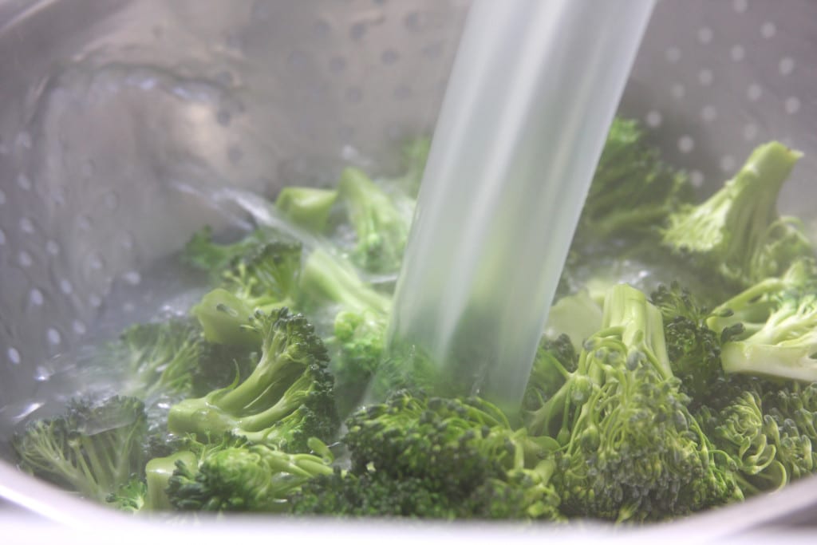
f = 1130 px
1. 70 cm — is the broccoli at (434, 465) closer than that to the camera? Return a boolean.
true
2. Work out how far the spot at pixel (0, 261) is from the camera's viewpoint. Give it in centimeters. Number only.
36
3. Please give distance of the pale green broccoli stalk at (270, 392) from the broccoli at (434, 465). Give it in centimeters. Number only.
7
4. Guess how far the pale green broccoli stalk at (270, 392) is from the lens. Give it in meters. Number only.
0.34
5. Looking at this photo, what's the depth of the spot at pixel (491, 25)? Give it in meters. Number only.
0.31
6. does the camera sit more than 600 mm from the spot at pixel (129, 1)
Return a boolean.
false
